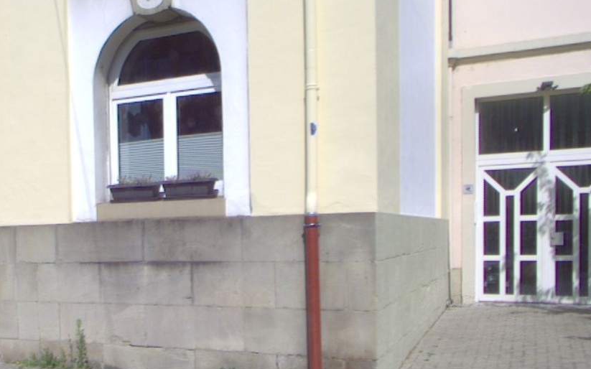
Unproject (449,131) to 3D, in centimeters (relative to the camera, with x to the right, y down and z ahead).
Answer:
(234, -77, 1198)

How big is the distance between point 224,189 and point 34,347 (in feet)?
8.87

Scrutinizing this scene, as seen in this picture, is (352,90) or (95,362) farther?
(95,362)

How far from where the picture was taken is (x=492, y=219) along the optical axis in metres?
12.2

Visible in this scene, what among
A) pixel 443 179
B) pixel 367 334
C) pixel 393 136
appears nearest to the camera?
pixel 367 334

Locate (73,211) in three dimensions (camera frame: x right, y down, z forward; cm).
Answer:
(-240, 26, 740)

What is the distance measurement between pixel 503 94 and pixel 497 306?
10.4ft

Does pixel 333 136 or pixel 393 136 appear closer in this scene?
pixel 333 136

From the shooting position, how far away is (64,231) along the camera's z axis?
7.25 m

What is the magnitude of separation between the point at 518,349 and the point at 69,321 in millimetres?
4861

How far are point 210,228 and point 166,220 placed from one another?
459 millimetres

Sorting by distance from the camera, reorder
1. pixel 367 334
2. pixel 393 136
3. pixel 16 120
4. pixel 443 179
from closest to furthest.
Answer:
pixel 367 334 → pixel 393 136 → pixel 16 120 → pixel 443 179

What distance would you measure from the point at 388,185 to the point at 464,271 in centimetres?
578

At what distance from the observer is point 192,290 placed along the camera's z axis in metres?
6.79

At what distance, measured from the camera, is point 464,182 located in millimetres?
12115

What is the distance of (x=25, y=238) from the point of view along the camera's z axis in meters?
7.41

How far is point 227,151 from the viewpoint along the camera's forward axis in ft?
22.8

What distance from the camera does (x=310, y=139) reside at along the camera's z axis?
254 inches

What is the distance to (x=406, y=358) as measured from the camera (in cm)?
754

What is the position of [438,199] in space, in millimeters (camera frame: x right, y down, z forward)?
(2026, 235, 11049)

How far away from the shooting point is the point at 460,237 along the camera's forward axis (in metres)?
12.1

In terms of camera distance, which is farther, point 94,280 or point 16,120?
point 16,120

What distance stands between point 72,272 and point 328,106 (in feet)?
10.2
